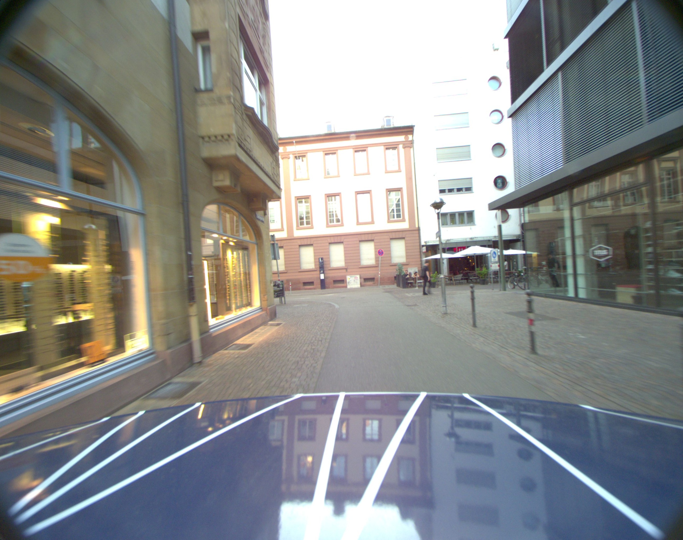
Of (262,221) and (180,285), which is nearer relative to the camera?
(180,285)

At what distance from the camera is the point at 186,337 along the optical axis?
407cm

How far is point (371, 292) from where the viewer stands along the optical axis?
677 inches

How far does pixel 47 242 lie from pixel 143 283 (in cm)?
664

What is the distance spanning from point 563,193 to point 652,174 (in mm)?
2155

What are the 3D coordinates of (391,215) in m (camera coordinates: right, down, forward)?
(4.31, -5.10, 21.28)

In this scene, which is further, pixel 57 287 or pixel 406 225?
pixel 406 225

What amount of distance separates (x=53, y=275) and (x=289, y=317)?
23.3 feet

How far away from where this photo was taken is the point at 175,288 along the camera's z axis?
3912 millimetres

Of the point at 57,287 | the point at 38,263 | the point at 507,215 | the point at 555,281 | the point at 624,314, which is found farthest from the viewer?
the point at 507,215

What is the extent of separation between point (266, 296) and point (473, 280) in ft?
51.5

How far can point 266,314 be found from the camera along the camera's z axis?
7.69 meters

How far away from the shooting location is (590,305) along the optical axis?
7175mm

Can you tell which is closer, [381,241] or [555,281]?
[555,281]

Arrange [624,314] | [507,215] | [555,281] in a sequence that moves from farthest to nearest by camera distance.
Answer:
[507,215] → [555,281] → [624,314]

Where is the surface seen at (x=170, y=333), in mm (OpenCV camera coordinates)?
(-2693, 951, 3743)

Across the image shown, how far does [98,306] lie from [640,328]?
990 cm

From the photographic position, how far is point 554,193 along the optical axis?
322 inches

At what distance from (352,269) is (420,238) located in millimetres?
6487

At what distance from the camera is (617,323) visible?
18.6 ft

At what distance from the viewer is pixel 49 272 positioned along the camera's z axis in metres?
7.04

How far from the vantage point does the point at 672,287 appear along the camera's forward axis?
545 centimetres

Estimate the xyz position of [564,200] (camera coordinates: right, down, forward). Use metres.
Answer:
(7.68, -2.50, 8.31)
